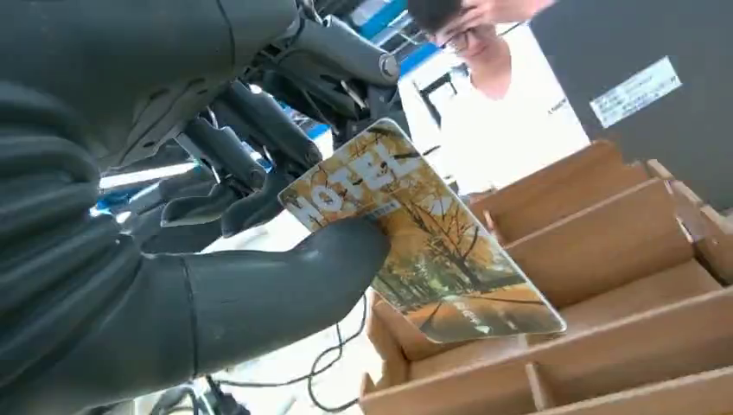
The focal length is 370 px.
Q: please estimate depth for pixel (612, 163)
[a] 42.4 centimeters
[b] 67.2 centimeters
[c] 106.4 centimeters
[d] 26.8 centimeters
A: [d]
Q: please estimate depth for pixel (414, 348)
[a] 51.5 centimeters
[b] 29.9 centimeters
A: [b]
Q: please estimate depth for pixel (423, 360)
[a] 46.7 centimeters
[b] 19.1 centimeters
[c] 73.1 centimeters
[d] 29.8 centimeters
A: [d]
